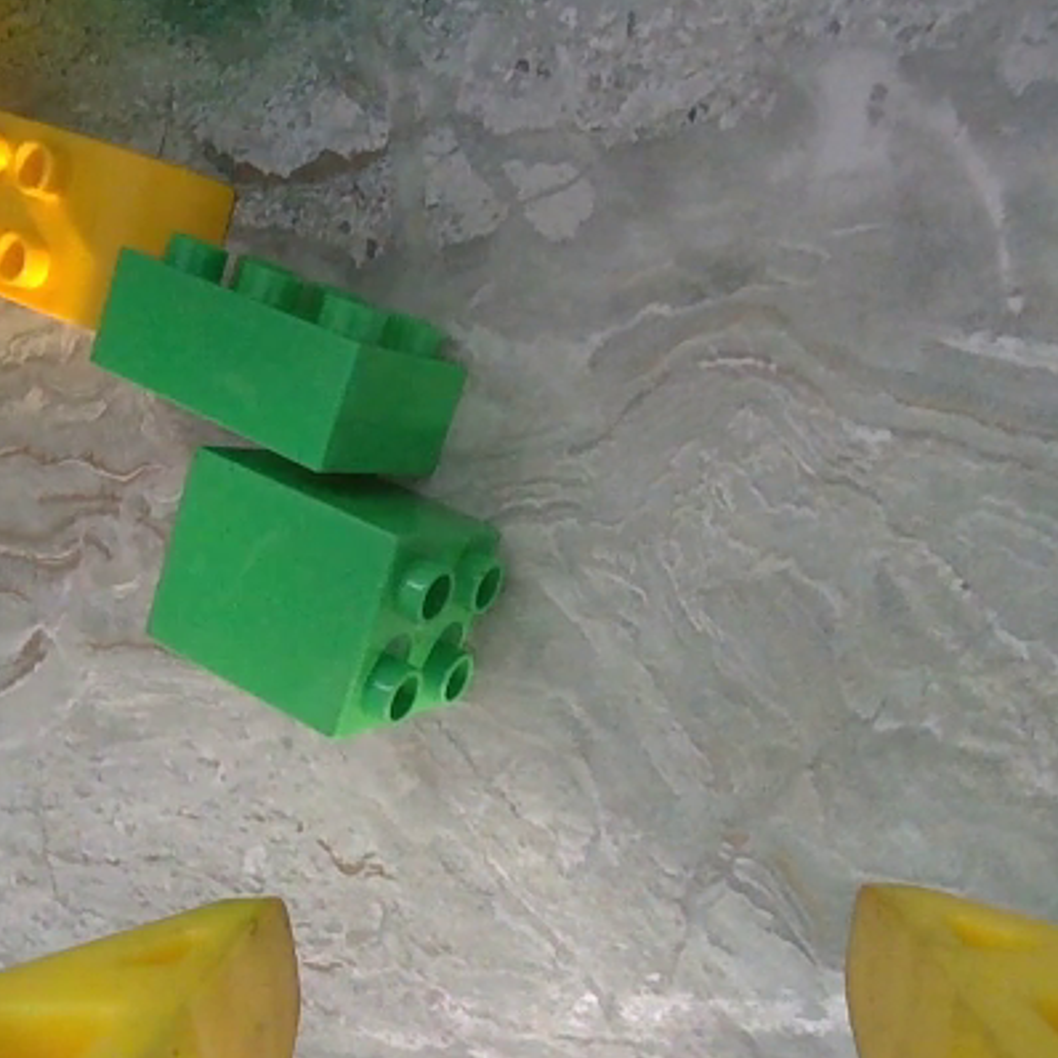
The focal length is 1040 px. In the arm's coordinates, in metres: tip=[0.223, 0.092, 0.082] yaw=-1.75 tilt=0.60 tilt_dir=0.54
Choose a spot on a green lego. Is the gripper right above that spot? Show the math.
Green lego: at (330, 594)
Going straight down, the gripper lands at: (760, 781)
Offset right in the picture: about -0.053 m
Offset up in the picture: about 0.029 m
Picture right, in the arm's axes = (cos(yaw), sin(yaw)) = (cos(-1.75), sin(-1.75)) = (-0.178, -0.984)
Picture up, in the arm's axes = (-sin(yaw), cos(yaw)) = (0.984, -0.178)
Move = offset right * picture right + offset up * picture up = -0.053 * (-0.178, -0.984) + 0.029 * (0.984, -0.178) = (0.038, 0.047) m
Target = tip + move = (0.223, 0.092) + (0.038, 0.047) = (0.261, 0.139) m
Length of the move = sqrt(0.038^2 + 0.047^2) = 0.060 m
Lined up (within 0.02 m)? 0.060 >= 0.02, so no
